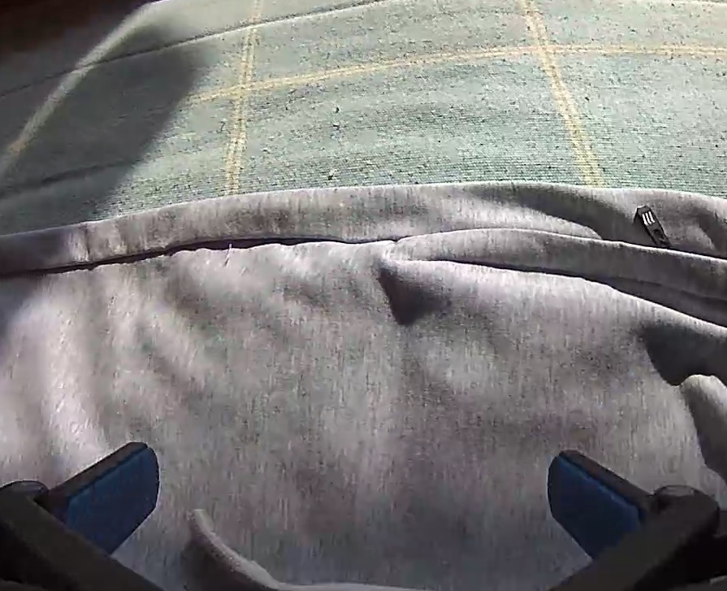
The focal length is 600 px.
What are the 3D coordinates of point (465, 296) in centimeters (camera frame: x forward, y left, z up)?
(20.8, -3.5, 0.0)

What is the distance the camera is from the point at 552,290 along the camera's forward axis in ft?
0.67

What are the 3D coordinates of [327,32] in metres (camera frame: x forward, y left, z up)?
(0.318, 0.020, 0.148)

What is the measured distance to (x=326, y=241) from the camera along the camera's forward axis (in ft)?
0.78

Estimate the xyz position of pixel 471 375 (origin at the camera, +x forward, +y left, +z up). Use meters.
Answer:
(0.198, -0.036, -0.027)

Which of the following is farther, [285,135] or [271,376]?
[285,135]

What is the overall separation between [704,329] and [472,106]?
0.482 feet

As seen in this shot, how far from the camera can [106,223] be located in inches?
10.82

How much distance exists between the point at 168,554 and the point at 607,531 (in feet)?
0.52

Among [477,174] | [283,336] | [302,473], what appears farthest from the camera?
[477,174]

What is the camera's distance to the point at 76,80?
359 mm

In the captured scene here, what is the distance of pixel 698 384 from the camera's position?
7.28 inches

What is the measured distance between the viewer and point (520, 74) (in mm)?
276

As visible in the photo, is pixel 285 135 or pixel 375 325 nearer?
pixel 375 325

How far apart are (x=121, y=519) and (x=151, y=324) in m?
0.14

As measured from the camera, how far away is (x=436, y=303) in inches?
8.23

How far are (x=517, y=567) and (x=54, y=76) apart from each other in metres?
0.41

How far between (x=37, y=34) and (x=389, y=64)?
321mm

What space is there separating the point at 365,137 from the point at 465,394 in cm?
13.5

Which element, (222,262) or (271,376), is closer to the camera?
(271,376)

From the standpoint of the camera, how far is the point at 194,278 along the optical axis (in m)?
0.25

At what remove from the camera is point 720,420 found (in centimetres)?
17.7

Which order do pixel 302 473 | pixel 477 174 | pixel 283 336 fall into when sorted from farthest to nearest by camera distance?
1. pixel 477 174
2. pixel 283 336
3. pixel 302 473
